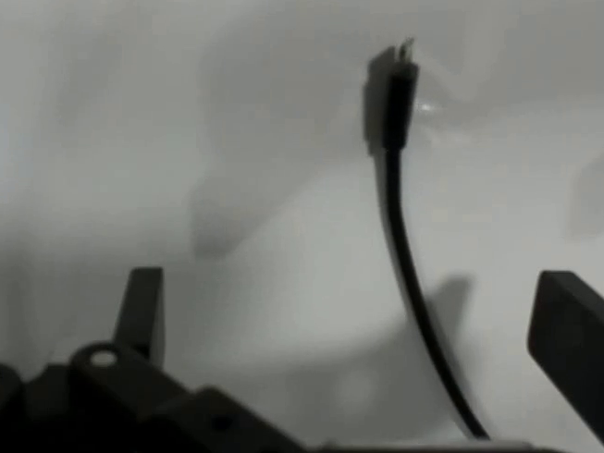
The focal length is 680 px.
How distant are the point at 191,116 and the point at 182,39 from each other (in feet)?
0.061

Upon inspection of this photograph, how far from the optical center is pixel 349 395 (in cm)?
20.8

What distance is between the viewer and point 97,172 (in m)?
0.165

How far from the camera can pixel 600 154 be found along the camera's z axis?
18.5 centimetres

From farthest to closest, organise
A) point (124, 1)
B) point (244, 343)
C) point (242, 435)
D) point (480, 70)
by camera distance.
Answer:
point (244, 343) → point (480, 70) → point (124, 1) → point (242, 435)

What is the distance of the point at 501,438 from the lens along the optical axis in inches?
8.84

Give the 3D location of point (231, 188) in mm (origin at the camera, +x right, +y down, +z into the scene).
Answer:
(-18, -10, 173)

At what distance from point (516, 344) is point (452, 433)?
36mm

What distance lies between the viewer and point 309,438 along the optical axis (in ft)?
0.700

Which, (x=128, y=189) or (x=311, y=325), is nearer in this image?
(x=128, y=189)

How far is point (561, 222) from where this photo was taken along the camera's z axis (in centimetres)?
19.3

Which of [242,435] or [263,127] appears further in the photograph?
[263,127]

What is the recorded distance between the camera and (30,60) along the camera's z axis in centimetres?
15.1

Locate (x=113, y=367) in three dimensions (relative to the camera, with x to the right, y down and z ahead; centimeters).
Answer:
(-3.1, 2.3, 11.0)

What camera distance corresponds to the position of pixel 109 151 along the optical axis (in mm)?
163

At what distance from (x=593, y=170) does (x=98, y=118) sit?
12.8cm

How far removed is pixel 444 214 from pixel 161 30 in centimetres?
8.8

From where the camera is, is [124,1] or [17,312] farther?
[17,312]

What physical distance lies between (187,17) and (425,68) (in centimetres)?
5.8

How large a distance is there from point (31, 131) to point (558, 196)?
13.7cm

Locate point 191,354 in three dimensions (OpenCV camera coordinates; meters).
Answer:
(-0.032, 0.037, 0.193)

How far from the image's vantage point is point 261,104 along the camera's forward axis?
0.164m

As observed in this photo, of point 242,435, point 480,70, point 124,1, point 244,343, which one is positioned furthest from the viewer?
point 244,343
